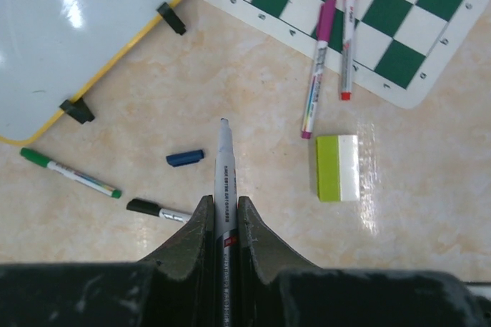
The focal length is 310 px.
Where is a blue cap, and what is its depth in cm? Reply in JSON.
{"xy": [185, 158], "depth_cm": 34.6}
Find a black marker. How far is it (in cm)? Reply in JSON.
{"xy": [156, 210], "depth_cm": 35.4}
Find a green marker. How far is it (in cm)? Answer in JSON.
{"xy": [70, 173], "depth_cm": 37.2}
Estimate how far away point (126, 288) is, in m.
0.031
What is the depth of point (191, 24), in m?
0.344
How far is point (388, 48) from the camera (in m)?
0.309
